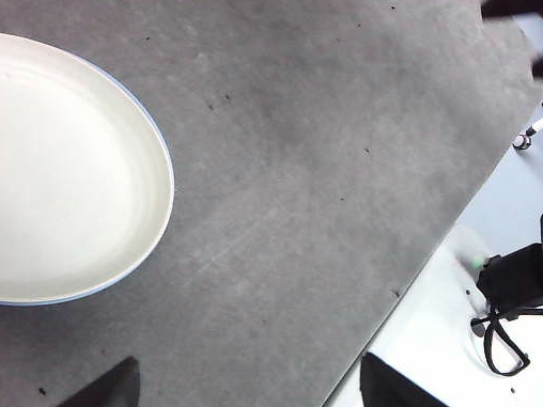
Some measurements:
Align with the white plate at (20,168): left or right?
left
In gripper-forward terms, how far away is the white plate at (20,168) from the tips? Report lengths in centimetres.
22.0
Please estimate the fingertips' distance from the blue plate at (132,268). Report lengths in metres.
0.195
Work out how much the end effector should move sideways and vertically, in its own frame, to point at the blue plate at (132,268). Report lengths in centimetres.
left: 7.6; down: 4.4
